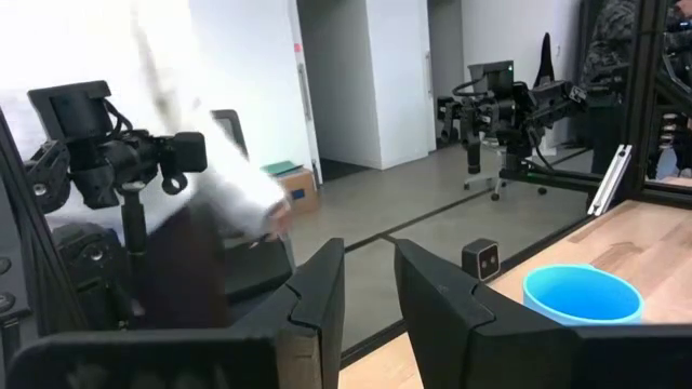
Aiming the tool tip at the bright blue mug seen at <585, 294> without moving forward requires 0.215 metres right and 0.147 metres down.
Along the tool axis, the bright blue mug seen at <585, 294> sits beyond the tool tip by 0.177 metres.
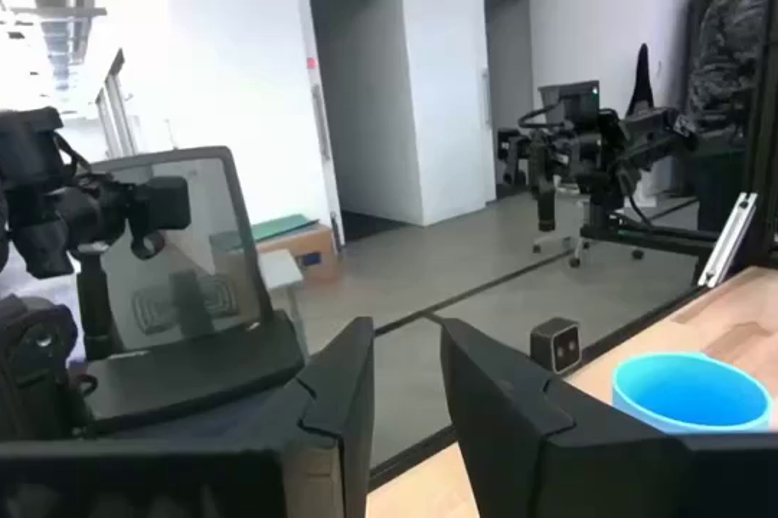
Aiming the tool tip at the bright blue mug seen at <692, 392> without moving forward requires 0.213 metres right and 0.148 metres down.
Along the tool axis, the bright blue mug seen at <692, 392> sits beyond the tool tip by 0.178 metres.
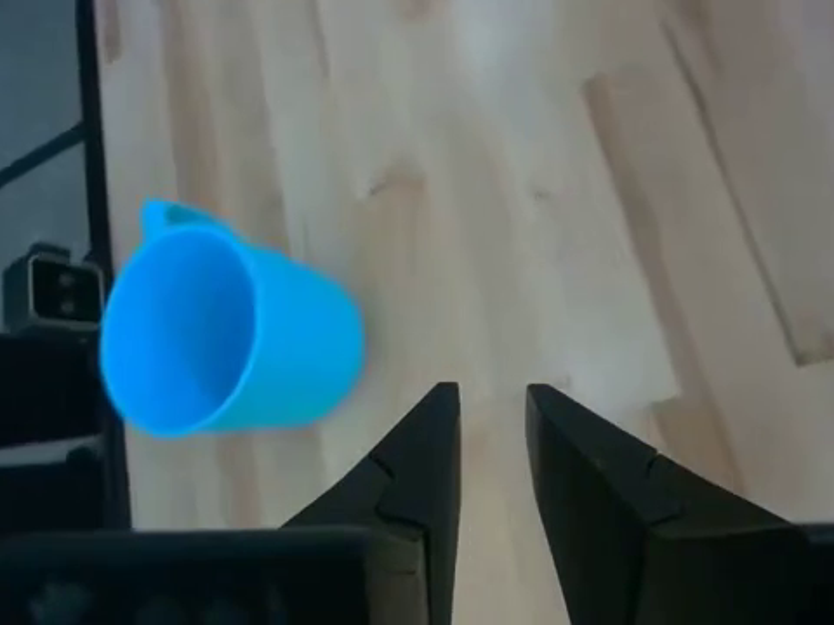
Along the tool axis, the mug seen at <230, 341> sits beyond the tool tip by 0.172 metres.
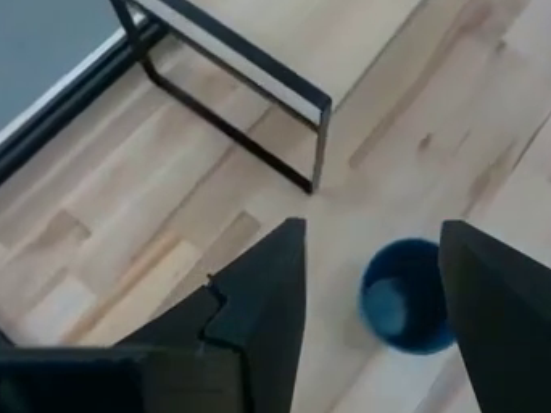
Along the tool axis, the navy cup seen at <405, 294> sits beyond the tool tip by 0.285 metres.
